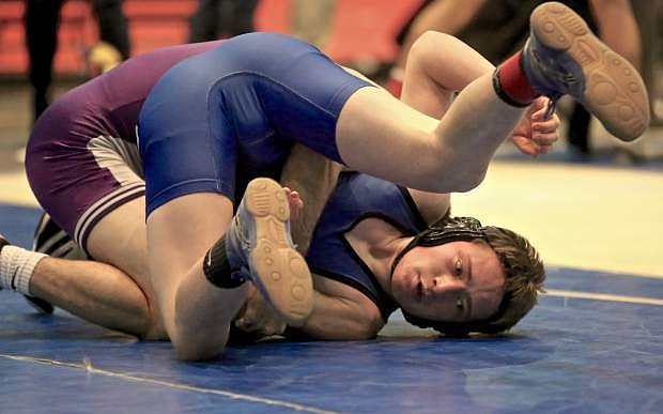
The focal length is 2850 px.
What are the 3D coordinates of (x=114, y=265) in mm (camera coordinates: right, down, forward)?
(-485, 132, 6383)

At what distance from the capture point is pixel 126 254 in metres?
6.31

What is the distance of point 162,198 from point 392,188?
29.0 inches

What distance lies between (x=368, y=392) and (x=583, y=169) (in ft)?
29.3

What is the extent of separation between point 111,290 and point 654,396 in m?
1.58

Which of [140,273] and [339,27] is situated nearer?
[140,273]

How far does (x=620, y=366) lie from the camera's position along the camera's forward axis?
18.3 ft

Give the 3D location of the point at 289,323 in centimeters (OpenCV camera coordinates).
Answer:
(-7, 20, 482)

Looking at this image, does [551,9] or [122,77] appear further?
[122,77]

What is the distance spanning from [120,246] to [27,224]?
3.36 metres

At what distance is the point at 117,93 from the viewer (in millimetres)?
6742

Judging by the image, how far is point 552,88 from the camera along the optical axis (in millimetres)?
5039

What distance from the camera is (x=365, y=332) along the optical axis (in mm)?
6141

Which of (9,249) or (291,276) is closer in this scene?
(291,276)

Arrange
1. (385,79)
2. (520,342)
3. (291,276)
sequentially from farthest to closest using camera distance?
(385,79) > (520,342) > (291,276)

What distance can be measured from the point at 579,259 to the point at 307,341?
103 inches

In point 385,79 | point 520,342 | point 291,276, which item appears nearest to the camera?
point 291,276

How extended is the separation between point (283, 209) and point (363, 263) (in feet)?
3.95

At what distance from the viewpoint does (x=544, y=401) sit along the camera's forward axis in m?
4.99

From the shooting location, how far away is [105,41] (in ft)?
49.0

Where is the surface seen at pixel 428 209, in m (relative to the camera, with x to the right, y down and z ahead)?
(0.22, 0.00, 6.45)

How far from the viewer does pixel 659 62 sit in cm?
2250

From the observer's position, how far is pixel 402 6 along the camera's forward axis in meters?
22.5
